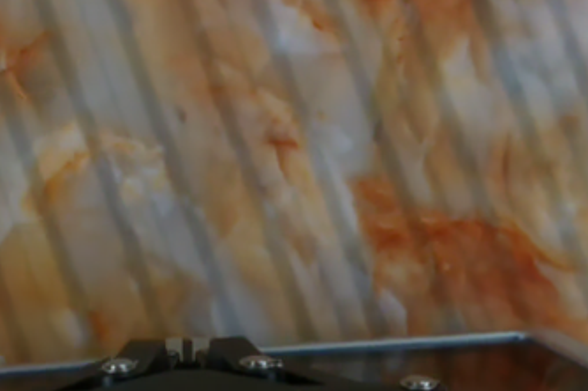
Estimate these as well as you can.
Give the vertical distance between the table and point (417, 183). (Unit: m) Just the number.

0.000

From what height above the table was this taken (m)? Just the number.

0.470

